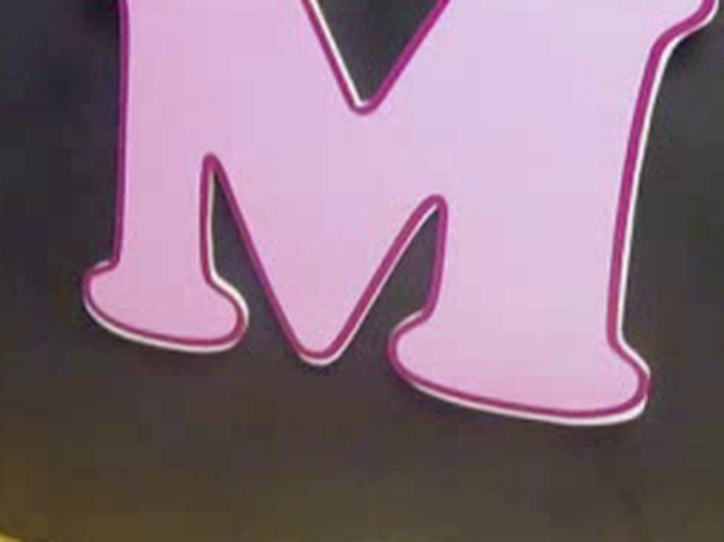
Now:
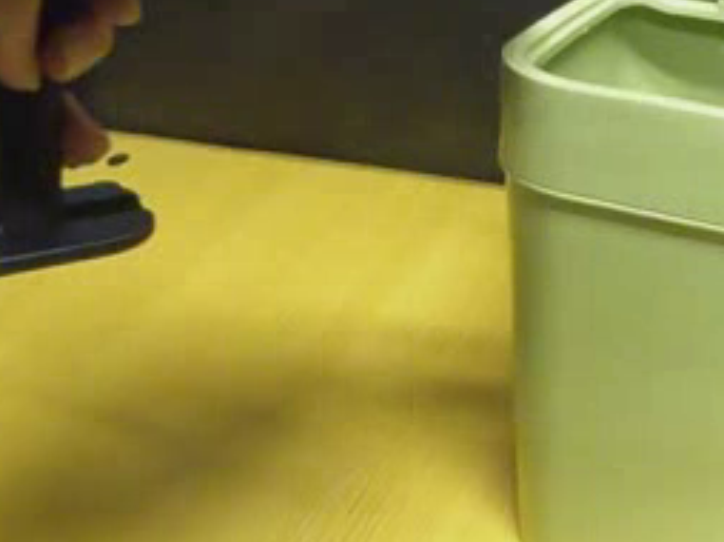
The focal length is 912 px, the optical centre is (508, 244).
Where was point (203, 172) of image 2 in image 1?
out of view
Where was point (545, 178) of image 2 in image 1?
out of view
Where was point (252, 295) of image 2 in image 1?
out of view
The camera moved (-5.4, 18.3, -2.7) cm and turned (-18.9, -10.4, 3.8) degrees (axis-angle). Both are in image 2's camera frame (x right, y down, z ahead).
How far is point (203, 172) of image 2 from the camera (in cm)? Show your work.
In image 1: out of view, so can't triangulate
Depth ≈ 84.0 cm
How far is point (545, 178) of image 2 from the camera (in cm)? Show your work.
In image 1: out of view, so can't triangulate
Depth ≈ 31.8 cm
